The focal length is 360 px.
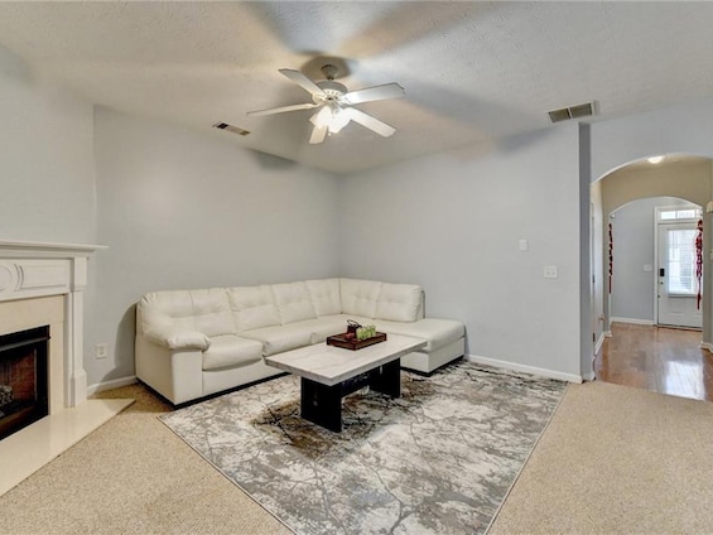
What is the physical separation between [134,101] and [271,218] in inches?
76.6

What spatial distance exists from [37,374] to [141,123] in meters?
2.37

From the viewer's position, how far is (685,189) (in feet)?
16.4

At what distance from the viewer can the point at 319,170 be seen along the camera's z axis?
5356 millimetres

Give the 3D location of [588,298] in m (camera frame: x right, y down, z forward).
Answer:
(2.41, 0.32, 3.63)

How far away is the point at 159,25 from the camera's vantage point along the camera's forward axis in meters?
2.14

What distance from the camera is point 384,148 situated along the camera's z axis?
14.2 feet

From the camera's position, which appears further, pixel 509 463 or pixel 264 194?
pixel 264 194

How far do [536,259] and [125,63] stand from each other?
3930 mm

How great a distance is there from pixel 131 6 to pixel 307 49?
37.4 inches

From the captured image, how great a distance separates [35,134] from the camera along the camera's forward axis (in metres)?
2.78

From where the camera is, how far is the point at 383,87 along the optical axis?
2.23m

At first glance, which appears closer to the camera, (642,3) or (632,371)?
(642,3)

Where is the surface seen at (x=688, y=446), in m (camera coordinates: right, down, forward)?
(2.17, 1.16, 2.26)

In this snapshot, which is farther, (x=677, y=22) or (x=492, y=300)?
(x=492, y=300)

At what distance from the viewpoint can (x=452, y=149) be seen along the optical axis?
14.2 feet

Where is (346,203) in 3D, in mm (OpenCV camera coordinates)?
(-144, -981, 5570)

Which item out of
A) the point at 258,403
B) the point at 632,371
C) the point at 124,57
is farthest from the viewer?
the point at 632,371

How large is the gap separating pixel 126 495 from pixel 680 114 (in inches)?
193

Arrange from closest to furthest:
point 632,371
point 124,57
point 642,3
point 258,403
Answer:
point 642,3, point 124,57, point 258,403, point 632,371

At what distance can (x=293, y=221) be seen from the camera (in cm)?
503

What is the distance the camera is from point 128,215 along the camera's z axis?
3538 mm

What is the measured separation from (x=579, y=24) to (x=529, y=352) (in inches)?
117
